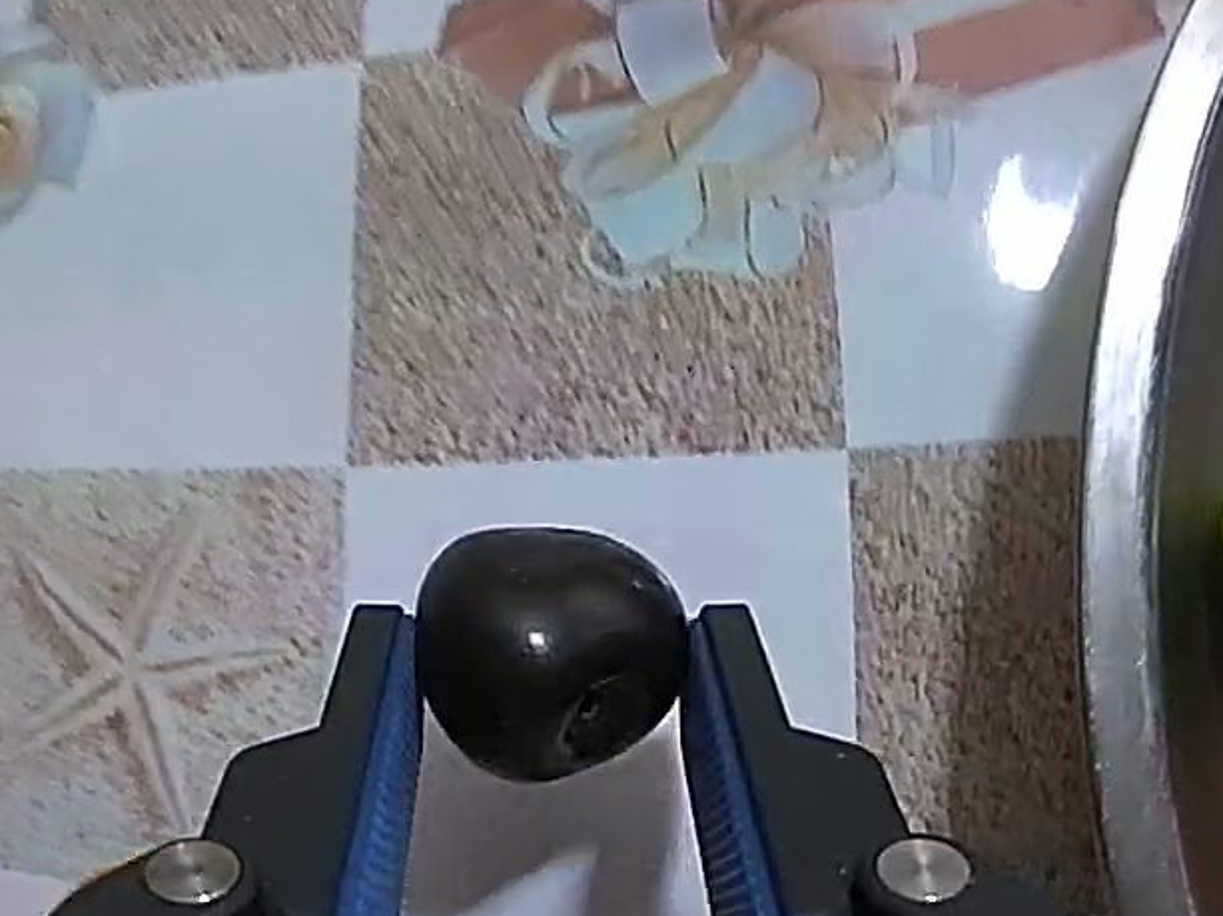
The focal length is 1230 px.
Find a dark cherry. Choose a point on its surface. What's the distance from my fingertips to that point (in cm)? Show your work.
Where the fingertips would meet: at (547, 666), depth: about 12.9 cm
Dark cherry: at (547, 653), depth: about 11.4 cm
Forward = object depth - fingertip depth = 11.4 - 12.9 = -1.5 cm
Right of the fingertips: about 0.0 cm
Down from the fingertips: about -0.6 cm
Straight-line distance = sqrt(forward^2 + right^2 + down^2) = sqrt((-1.5)^2 + 0.0^2 + (-0.6)^2) = 1.6 cm
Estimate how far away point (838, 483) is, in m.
0.150
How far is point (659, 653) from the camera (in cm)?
11.9
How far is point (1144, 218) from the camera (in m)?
0.119
